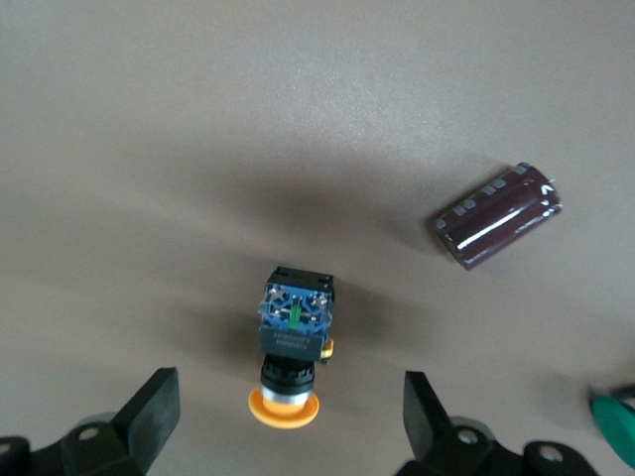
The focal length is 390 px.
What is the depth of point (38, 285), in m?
0.224
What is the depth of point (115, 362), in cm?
23.3
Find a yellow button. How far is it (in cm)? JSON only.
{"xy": [291, 359], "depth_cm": 19.8}
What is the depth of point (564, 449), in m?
0.095
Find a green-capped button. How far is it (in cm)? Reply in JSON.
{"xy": [614, 418], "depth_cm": 20.5}
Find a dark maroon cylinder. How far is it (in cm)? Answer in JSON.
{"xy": [498, 216], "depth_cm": 17.6}
